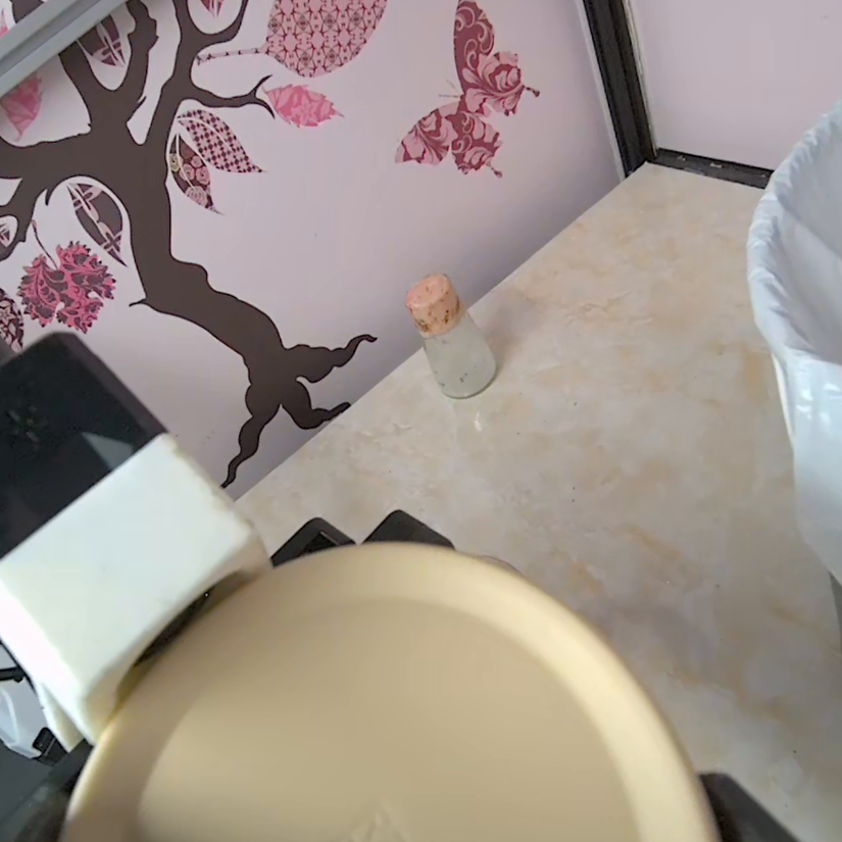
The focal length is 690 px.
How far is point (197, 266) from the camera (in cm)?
71.0
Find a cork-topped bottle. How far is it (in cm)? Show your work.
Position in the image: (453, 343)
Edge pixels: (423, 280), (476, 393)
Size in pixels = √((476 − 423)² + (393 − 280)²) = 125 px
Actual size ≈ 12.2 cm
Distance = focal length × actual size / size in pixels = 690 × 12.2 / 125 = 67.3 cm
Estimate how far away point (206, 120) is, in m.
0.657
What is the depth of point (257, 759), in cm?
8.4
